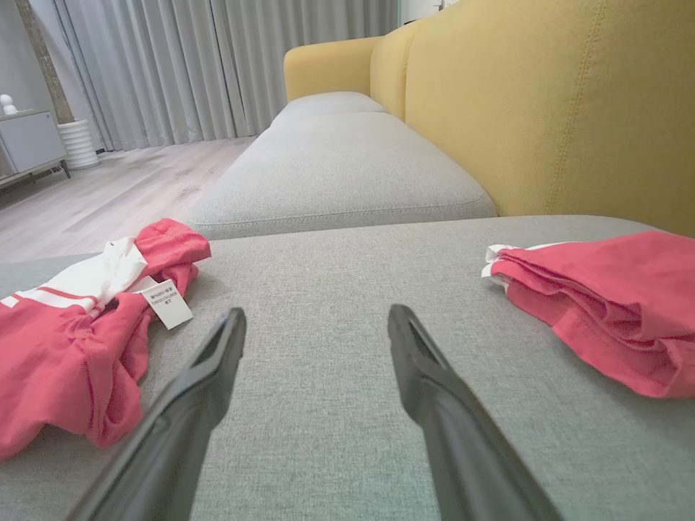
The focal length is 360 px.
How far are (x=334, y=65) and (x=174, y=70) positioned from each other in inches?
65.59

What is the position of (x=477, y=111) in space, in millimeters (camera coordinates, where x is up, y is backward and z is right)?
(291, -749, 253)

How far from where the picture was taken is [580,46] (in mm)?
480

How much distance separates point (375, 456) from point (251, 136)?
144.05 inches

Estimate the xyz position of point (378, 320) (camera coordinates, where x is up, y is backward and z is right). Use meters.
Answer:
(-0.042, -0.250, 0.021)

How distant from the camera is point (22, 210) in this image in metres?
1.90

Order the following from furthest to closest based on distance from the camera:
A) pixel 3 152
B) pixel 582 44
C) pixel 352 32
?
pixel 352 32, pixel 3 152, pixel 582 44

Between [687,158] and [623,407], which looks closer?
[623,407]

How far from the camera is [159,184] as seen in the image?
213.3cm

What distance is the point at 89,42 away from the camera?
3018 mm

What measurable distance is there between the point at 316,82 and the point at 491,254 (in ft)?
8.51

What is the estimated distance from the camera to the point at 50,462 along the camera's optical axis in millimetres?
159

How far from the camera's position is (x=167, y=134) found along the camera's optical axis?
11.161 feet

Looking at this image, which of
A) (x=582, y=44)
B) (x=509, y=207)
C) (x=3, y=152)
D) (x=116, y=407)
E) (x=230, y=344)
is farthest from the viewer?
(x=3, y=152)

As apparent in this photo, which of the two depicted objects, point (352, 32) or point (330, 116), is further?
point (352, 32)

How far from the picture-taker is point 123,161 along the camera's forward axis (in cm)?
291.2

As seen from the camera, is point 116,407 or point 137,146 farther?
point 137,146

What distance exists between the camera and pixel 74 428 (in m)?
0.15

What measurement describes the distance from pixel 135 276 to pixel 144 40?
3.77m

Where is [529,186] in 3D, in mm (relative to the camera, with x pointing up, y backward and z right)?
(113, -586, 279)

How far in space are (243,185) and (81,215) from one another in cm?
158.6

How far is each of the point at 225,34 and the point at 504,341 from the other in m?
3.67

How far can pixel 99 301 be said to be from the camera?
0.770ft
